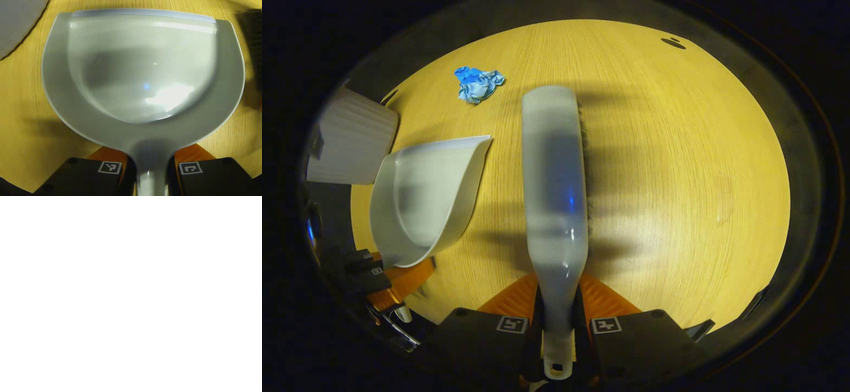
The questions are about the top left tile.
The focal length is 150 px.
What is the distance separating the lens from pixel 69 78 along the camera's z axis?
14.7cm

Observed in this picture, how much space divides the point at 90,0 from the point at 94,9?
50 mm

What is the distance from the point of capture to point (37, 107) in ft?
0.553

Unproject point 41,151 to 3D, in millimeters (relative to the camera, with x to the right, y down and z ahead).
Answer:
(-139, 97, 174)

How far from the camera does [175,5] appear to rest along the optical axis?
159 mm

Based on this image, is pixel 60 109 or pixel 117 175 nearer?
pixel 117 175

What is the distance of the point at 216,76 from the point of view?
0.143 m

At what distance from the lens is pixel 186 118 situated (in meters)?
0.137

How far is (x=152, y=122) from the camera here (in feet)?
0.481

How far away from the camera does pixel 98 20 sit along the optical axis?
0.141 meters

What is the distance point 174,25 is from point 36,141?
0.854 ft

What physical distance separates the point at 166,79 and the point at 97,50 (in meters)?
0.086

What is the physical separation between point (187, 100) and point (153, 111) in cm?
4.0

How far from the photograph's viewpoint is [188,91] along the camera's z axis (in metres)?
0.150

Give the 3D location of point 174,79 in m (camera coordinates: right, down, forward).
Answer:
(0.048, -0.023, 0.151)

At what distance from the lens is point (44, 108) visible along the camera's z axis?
168 millimetres

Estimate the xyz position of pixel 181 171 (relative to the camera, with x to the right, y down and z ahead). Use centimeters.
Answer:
(2.8, 5.1, 7.3)

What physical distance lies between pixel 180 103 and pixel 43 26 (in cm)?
22.8

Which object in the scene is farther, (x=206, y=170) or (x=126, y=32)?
(x=126, y=32)

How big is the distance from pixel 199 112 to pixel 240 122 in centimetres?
10.3
